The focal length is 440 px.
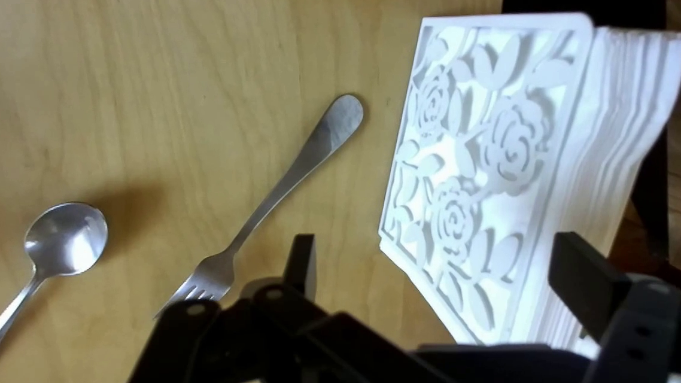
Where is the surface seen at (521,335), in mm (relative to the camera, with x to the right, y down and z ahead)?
(77, 62, 185)

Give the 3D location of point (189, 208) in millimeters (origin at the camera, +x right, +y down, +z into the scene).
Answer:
(-100, 11, 295)

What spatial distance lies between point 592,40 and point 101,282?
0.310m

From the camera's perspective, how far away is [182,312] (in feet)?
0.346

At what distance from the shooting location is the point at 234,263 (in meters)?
0.316

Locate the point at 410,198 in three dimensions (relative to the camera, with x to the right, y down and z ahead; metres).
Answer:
(0.046, 0.005, 0.286)

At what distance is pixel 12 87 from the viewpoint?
249 mm

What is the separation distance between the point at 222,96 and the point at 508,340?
0.211m

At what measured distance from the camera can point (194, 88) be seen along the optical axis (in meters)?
0.270

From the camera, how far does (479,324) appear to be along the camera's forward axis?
210mm

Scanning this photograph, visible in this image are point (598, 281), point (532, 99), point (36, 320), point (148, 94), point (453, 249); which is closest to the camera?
point (598, 281)

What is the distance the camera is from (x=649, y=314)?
9.6 cm

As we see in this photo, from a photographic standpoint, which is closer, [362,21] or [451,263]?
[451,263]

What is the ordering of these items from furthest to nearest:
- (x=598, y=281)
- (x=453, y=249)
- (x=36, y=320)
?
(x=36, y=320) → (x=453, y=249) → (x=598, y=281)

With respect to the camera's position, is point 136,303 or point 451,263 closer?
point 451,263

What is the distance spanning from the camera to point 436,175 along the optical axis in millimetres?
253

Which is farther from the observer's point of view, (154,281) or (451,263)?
(154,281)

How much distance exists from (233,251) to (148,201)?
0.063 metres

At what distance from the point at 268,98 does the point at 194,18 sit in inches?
2.42

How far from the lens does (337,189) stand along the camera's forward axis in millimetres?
314

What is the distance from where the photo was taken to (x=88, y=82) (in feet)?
0.841

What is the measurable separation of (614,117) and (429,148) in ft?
0.390

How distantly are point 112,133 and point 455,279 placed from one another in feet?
0.714
